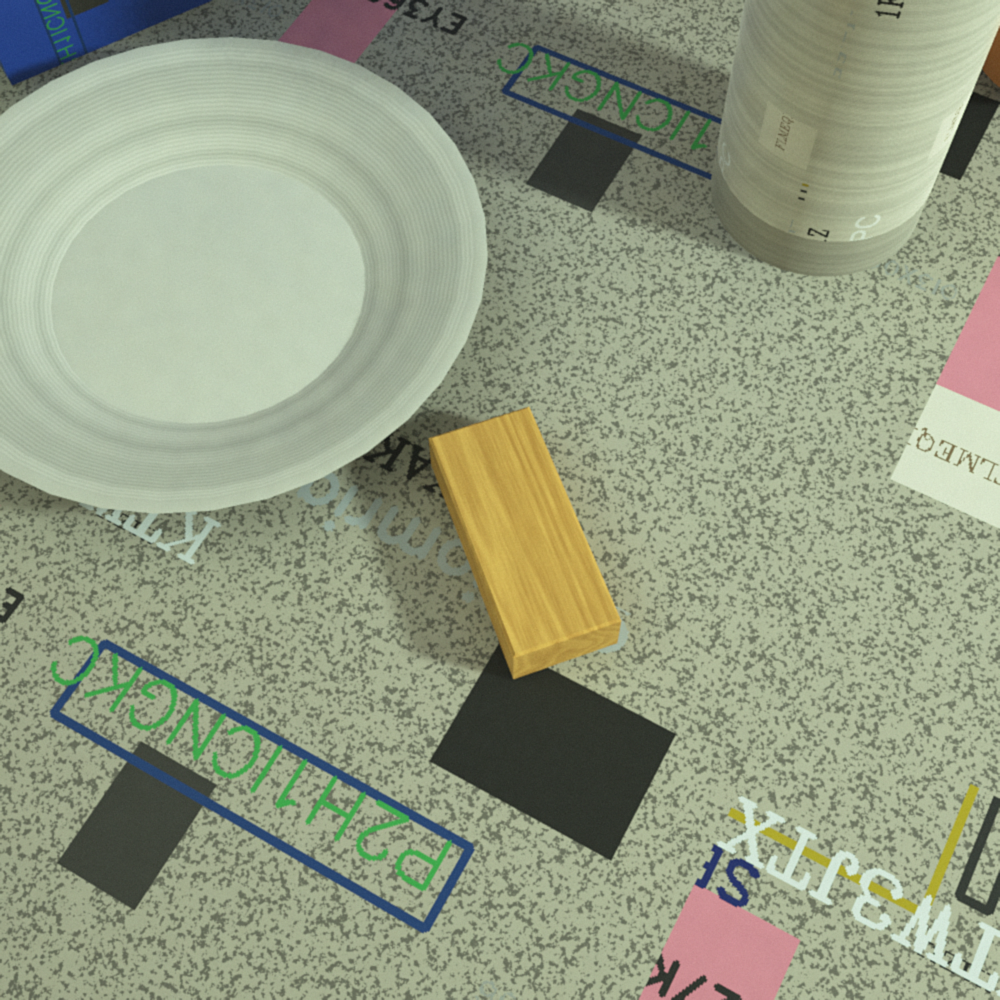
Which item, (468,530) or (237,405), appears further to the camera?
(237,405)

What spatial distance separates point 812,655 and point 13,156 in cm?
24.1

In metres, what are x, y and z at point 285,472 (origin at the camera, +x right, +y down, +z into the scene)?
(-0.049, -0.006, 0.318)

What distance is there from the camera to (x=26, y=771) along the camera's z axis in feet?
1.001

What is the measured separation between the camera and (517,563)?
310 mm

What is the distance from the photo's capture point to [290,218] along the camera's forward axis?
0.368 m

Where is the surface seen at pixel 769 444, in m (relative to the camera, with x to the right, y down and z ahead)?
(0.066, -0.014, 0.341)

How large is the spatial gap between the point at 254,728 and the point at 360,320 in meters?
0.108

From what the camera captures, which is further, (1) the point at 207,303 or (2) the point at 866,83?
(1) the point at 207,303

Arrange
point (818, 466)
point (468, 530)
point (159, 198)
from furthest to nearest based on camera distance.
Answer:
point (159, 198), point (818, 466), point (468, 530)

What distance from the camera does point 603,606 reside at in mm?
305

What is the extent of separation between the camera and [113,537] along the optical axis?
1.086 feet

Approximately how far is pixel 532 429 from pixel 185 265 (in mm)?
107

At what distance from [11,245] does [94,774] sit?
0.142 meters

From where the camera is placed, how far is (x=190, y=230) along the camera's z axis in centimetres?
36.7

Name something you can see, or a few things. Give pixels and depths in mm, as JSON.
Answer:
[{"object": "plate", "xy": [223, 272], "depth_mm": 361}]

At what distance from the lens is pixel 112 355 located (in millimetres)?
349

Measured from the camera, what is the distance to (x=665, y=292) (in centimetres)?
36.1
